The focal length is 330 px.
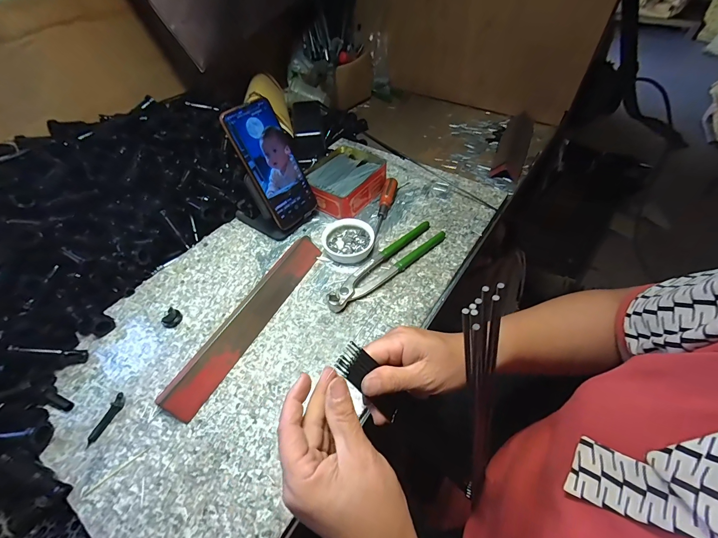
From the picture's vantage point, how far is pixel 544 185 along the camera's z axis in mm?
1502

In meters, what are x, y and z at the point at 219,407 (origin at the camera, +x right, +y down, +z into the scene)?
(-0.147, 0.146, 0.347)

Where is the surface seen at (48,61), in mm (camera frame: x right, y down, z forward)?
(-453, -304, 481)

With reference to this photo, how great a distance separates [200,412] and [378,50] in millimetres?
908

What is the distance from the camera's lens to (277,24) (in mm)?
701

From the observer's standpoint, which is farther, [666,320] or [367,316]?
[367,316]

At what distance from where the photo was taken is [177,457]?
319 mm

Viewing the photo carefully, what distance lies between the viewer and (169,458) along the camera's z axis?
318 mm

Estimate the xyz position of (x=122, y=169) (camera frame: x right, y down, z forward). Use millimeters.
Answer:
(-347, -147, 483)

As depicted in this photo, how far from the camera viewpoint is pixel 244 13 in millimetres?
575

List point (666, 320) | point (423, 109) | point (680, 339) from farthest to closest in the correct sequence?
point (423, 109)
point (666, 320)
point (680, 339)

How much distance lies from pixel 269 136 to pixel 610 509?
0.507 meters

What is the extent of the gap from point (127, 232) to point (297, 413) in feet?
1.383

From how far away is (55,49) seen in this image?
0.482 metres

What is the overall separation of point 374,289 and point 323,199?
0.176 metres

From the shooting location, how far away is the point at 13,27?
444 mm

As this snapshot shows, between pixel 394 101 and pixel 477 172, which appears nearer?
pixel 477 172

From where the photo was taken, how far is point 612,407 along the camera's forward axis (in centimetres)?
24.3

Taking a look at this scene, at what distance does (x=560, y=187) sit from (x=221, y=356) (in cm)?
166.2

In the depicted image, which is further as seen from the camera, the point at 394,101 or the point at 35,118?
the point at 394,101

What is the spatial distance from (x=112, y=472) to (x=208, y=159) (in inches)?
17.76

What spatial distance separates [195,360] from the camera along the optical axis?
0.363 meters

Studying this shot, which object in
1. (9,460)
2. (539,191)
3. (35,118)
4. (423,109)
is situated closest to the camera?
(9,460)
